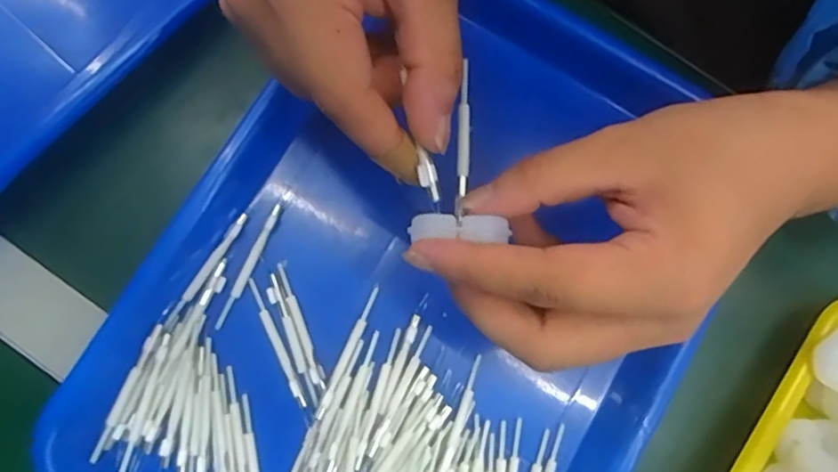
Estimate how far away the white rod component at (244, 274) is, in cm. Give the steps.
Edges: (280, 203), (217, 330)
Actual size ~ 7.3 cm
Size in pixels = sqrt((280 - 217)**2 + (330 - 203)**2) = 142 px
Focal length ~ 590 px
Distance from the camera = focal length * actual size / size in pixels = 590 * 7.3 / 142 = 30.3 cm
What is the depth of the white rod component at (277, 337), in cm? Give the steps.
Edges: (249, 278), (304, 409)
Actual size ~ 7.2 cm
Size in pixels = sqrt((304 - 249)**2 + (409 - 278)**2) = 142 px
Distance from the camera = focal length * actual size / size in pixels = 590 * 7.2 / 142 = 29.9 cm
